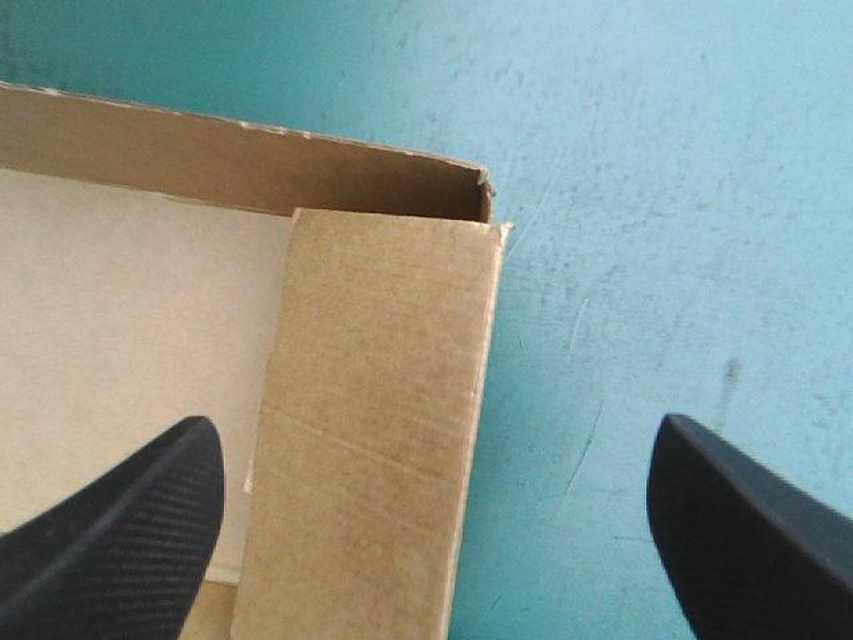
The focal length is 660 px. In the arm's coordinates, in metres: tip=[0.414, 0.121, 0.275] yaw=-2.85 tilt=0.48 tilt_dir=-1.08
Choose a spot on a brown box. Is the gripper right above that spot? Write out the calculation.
Brown box: pixel (149, 263)
Spot straight below the gripper: (454, 422)
Error right in the image ≈ -0.157 m
Error up in the image ≈ 0.064 m
Image right, in the arm's axes = (cos(yaw), sin(yaw)) = (cos(-2.85), sin(-2.85)) = (-0.958, -0.287)
Image up, in the arm's axes = (-sin(yaw), cos(yaw)) = (0.287, -0.958)
Move = error right × image right + error up × image up = -0.157 × (-0.958, -0.287) + 0.064 × (0.287, -0.958) = (0.169, -0.016) m
New position = tip + move = (0.414, 0.121) + (0.169, -0.016) = (0.583, 0.105) m
Length of the move = √(0.169² + (-0.016)²) = 0.170 m
Lined up (within 0.02 m)? 0.170 ≥ 0.02, so no
